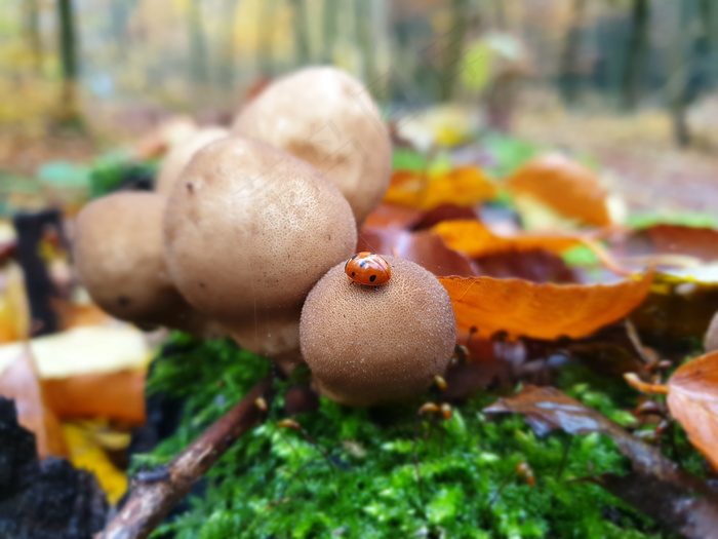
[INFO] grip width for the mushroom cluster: 6.3 cm.
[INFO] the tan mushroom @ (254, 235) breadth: 3.1 cm.
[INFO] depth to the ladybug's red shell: 9.8 cm.
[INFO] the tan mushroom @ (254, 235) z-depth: 11.3 cm.
